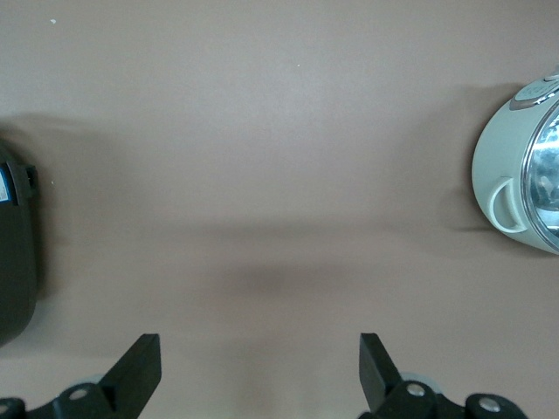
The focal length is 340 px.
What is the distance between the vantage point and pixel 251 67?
1.681 feet

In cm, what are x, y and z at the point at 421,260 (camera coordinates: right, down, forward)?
(23.3, 7.9, 56.4)

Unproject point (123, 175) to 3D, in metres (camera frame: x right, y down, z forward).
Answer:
(-0.258, -0.061, 0.549)

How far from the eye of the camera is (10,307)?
0.50 m

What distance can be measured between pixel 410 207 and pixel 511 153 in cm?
16.2

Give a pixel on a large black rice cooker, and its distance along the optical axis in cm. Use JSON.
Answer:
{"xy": [13, 252], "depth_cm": 49.3}

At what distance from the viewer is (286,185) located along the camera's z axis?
545 mm

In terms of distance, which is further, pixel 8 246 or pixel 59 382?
pixel 59 382

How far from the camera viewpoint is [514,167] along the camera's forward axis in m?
0.41

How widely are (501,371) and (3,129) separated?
3.083 feet

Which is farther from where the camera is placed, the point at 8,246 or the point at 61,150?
the point at 61,150

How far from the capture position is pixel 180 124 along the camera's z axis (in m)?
0.53

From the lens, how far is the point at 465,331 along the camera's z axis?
586mm

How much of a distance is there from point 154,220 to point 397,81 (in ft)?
1.46

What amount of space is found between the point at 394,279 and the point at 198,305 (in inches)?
13.34

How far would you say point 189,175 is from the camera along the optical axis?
546mm

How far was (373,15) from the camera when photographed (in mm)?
495
